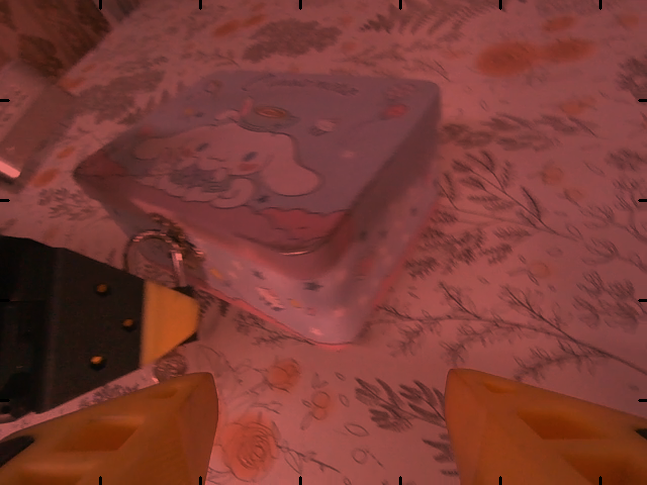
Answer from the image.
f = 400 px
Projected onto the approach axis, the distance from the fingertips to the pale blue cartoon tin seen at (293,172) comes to 102mm.
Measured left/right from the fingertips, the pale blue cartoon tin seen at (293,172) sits 15mm to the left.
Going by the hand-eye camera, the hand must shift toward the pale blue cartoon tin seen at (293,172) up.
